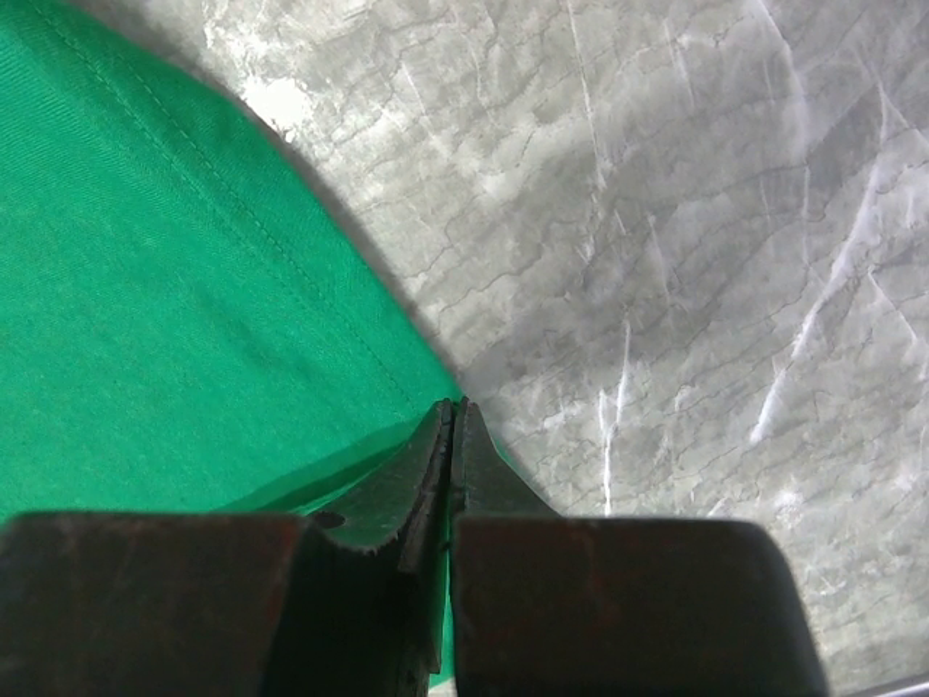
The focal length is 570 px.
The green cloth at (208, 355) sits 7 cm from the gripper's fingertips.
